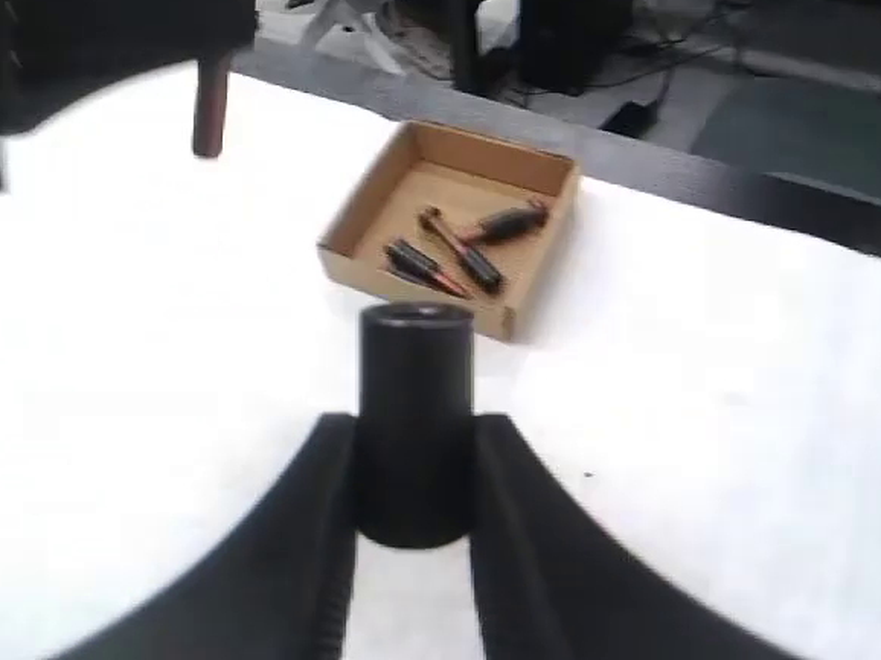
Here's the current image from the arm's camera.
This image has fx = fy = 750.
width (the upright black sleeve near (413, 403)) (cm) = 1.8
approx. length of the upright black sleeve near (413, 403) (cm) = 3.6
